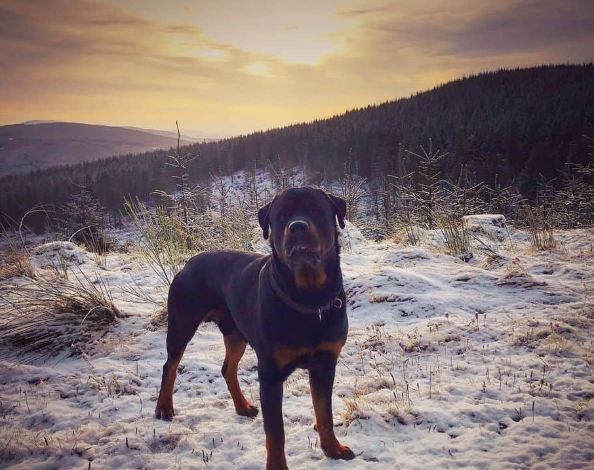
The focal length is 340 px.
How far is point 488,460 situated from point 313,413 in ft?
3.96

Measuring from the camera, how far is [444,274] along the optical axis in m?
5.20

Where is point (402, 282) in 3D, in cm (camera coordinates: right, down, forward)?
(152, 69, 490)

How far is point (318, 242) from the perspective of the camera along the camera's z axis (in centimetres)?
212

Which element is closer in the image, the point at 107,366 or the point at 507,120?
the point at 107,366

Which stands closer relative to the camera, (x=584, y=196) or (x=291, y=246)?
(x=291, y=246)

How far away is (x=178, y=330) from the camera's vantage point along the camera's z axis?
2.75 m

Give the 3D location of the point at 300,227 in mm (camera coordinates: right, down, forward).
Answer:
(20, -45, 2065)

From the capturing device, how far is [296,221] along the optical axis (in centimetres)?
209

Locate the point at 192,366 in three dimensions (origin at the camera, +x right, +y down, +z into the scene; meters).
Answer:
(-1.07, 1.33, 3.43)

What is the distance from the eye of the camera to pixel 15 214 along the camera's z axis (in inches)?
1731

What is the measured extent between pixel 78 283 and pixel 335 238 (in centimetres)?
436

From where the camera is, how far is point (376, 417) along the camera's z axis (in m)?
2.56

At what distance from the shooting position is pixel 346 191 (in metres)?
10.9

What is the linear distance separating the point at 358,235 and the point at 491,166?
41192 mm

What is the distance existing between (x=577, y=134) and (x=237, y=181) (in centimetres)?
4839

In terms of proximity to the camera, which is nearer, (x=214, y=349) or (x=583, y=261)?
(x=214, y=349)

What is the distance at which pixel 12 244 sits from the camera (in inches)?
204

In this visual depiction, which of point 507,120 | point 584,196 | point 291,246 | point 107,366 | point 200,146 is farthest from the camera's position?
point 200,146

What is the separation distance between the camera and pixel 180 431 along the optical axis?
8.24 ft

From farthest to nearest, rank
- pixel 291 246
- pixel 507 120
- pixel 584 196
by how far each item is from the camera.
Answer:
pixel 507 120, pixel 584 196, pixel 291 246

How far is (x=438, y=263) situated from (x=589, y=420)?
3601mm

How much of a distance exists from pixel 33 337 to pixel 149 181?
52.7m
